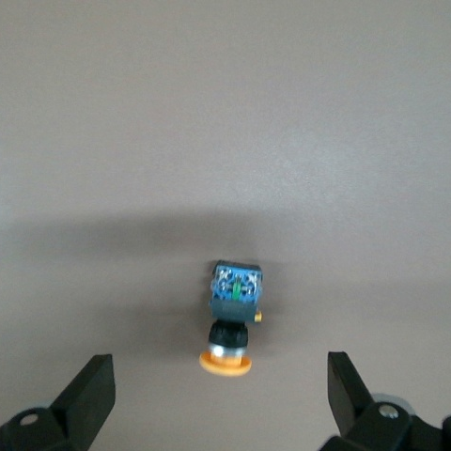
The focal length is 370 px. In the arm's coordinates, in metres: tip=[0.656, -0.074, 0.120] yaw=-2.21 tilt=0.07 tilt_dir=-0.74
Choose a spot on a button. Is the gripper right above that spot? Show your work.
Button: pixel (233, 315)
Where the gripper would land: (227, 306)
Offset right in the picture ≈ 0.005 m
Offset up in the picture ≈ -0.006 m
Picture right, in the arm's axes = (cos(yaw), sin(yaw)) = (cos(-2.21), sin(-2.21)) = (-0.597, -0.803)
Picture up, in the arm's axes = (-sin(yaw), cos(yaw)) = (0.803, -0.597)
Move = offset right × picture right + offset up × picture up = 0.005 × (-0.597, -0.803) + (-0.006) × (0.803, -0.597) = (-0.008, 0.000) m
Goal = tip + move = (0.656, -0.074) + (-0.008, 0.000) = (0.648, -0.074) m
Length of the move = √((-0.008)² + 0.000²) = 0.008 m
Lined up (within 0.02 m)? 0.008 < 0.02, so yes
